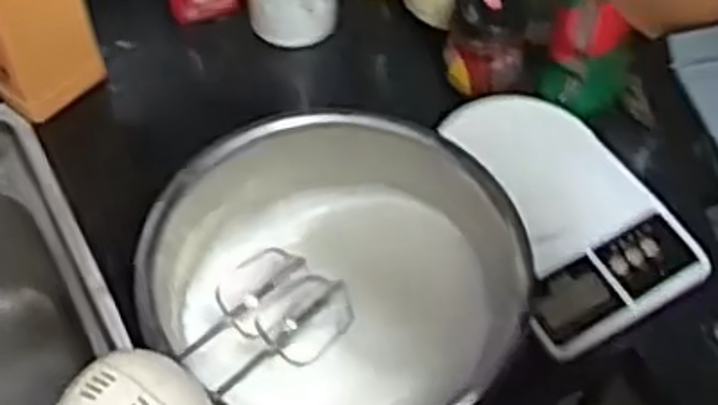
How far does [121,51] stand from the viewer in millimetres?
1027

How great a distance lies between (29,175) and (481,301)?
0.41 metres

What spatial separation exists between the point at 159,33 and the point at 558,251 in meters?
0.45

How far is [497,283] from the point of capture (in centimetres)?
77.0

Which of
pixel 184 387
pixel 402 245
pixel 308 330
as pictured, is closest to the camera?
pixel 184 387

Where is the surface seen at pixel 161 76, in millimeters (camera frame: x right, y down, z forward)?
(-198, -126, 1038)

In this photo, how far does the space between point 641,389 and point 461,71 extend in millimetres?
302

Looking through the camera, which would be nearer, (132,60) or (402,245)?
(402,245)

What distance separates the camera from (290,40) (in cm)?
99.1

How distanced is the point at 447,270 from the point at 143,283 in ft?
0.74

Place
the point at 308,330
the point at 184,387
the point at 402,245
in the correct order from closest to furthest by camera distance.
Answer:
the point at 184,387 → the point at 308,330 → the point at 402,245

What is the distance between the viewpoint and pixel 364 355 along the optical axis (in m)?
0.79

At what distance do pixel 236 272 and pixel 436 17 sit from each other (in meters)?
0.32

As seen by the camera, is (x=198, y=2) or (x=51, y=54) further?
(x=198, y=2)

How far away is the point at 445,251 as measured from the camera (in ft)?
2.61

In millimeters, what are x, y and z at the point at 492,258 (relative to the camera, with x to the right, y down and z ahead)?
(96, 41, 777)

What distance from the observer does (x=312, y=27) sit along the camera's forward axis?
0.98 metres

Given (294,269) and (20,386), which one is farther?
(20,386)

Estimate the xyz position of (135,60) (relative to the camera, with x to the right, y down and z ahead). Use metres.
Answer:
(-0.223, -0.142, 1.032)

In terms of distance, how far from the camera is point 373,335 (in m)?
0.80

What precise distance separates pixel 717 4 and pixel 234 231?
1.888 feet

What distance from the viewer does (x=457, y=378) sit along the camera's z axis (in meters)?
0.77

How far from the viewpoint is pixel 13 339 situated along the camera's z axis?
102.4 centimetres
